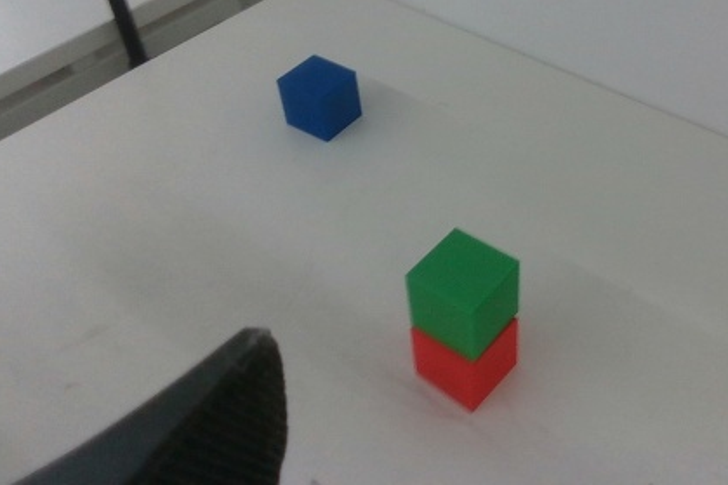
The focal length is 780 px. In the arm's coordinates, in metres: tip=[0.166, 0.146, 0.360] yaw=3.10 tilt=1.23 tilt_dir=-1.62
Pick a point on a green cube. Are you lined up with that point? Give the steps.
Green cube: pixel (464, 280)
Spot straight below the gripper: below the image
Offset right in the image ≈ -0.015 m
Offset up in the image ≈ 0.247 m
Image right, in the arm's axes = (cos(yaw), sin(yaw)) = (cos(3.10), sin(3.10)) = (-0.999, 0.042)
Image up, in the arm's axes = (-sin(yaw), cos(yaw)) = (-0.042, -0.999)
Move = offset right × image right + offset up × image up = -0.015 × (-0.999, 0.042) + 0.247 × (-0.042, -0.999) = (0.005, -0.247) m
Goal = tip + move = (0.166, 0.146) + (0.005, -0.247) = (0.171, -0.101) m
Distance to move = √(0.005² + (-0.247)²) = 0.247 m
Lined up (within 0.02 m)? 0.247 ≥ 0.02, so no
